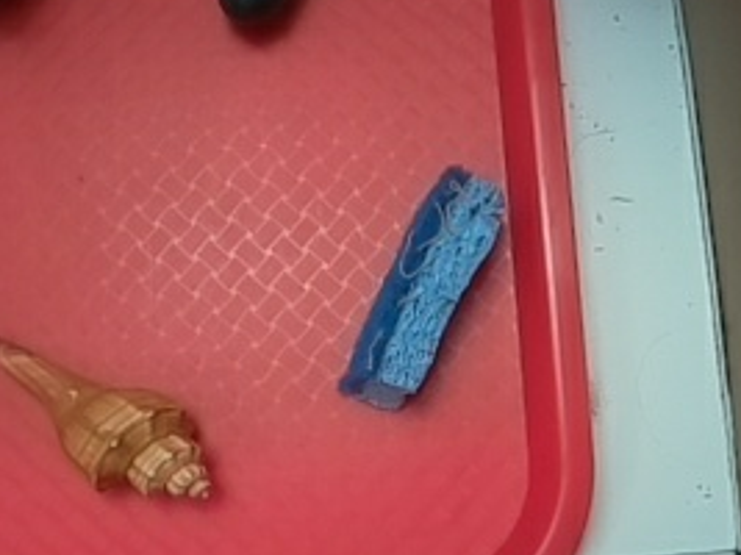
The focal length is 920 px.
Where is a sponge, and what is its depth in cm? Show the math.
Position in the image: (428, 281)
Endpoints: (370, 403), (481, 179)
Span in pixels = √((481 − 370)² + (403 − 179)²) = 250 px
True span ≈ 8.2 cm
Distance from the camera = focal length × true span / span in pixels = 920 × 8.2 / 250 = 30.2 cm
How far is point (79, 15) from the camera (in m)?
0.32
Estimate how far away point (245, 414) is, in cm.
30.5
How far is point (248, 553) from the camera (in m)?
0.30
